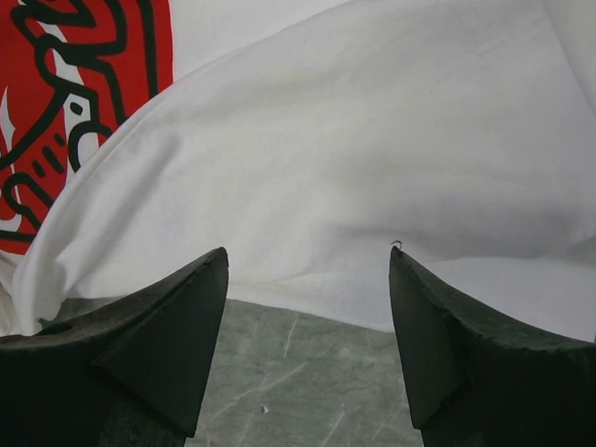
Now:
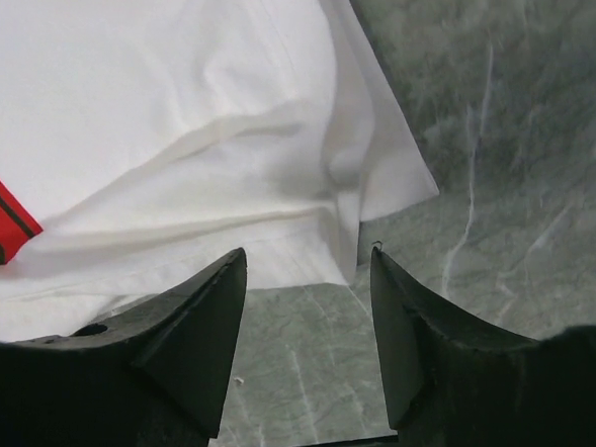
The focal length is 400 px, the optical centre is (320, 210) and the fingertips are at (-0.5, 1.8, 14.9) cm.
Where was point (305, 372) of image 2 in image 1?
[338, 432]
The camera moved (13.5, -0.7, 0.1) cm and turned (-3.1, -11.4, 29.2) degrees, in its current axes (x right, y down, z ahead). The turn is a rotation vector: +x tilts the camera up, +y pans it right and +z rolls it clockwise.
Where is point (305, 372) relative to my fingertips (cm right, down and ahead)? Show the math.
Match in image 1: (338, 432)
Lens distortion: small
Without the rotation = (338, 432) rotated by (3.1, 11.4, -29.2) degrees = (520, 359)
Parallax in x = 520 - 305 = 215 px
Pixels from centre = 520 - 320 = 200 px
Depth = (focal length * move right - pixels from centre * move ahead) / parallax = (400 * 13.5 - 200 * 0.1) / 215 = (5400 - 20) / 215 = 5380 / 215 = 25.0 cm
Right of the camera = (x - centre x) * depth / focal length = (305 - 320) * 25.0 / 400 = -0.9 cm
Down from the camera = (y - centre y) * depth / focal length = (372 - 210) * 25.0 / 400 = 10.1 cm
From the fingertips = (right, down, depth) - fingertips = (-0.9, 10.1, 25.0) - (-0.5, 1.8, 14.9) = (-0.4, 8.3, 10.1) cm
Would closing now pinch that exact spot? no
